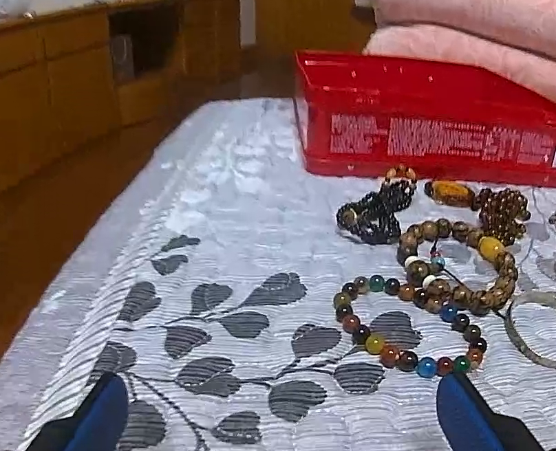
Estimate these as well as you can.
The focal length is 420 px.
> What distance is the spot at pixel 547,67 from the camera at? Reply in plain English.
The depth of the spot at pixel 547,67 is 87.5 centimetres.
> How much extra distance from the camera does the spot at pixel 9,217 have compared with the spot at pixel 225,367? Reply in plain English.
The depth of the spot at pixel 9,217 minus the depth of the spot at pixel 225,367 comes out to 113.9 centimetres.
> which one closer to camera, the spot at pixel 387,80 or the spot at pixel 513,232? Reply in plain English.
Of the two, the spot at pixel 387,80 and the spot at pixel 513,232, the one nearest the camera is the spot at pixel 513,232.
> Please determine how far apart the spot at pixel 225,367 and the spot at pixel 513,232 are. Reply in plain English.
The vector from the spot at pixel 225,367 to the spot at pixel 513,232 has a length of 20.3 centimetres.
> Are the camera and the spot at pixel 161,216 less than 50 centimetres apart? (Y/N)
Y.
> what depth is the spot at pixel 19,53 at
Reply in plain English.
The spot at pixel 19,53 lies at roughly 122.8 centimetres from the camera.
> Determine the distance from the spot at pixel 9,217 to the spot at pixel 161,216. Reply in plain English.
The direct distance between the spot at pixel 9,217 and the spot at pixel 161,216 works out to 136.4 centimetres.
> If I drew a straight line from the spot at pixel 387,80 to the spot at pixel 19,53, how long would it be? Reply in plain English.
In the real scene, the spot at pixel 387,80 and the spot at pixel 19,53 are separated by 136.8 centimetres, point to point.
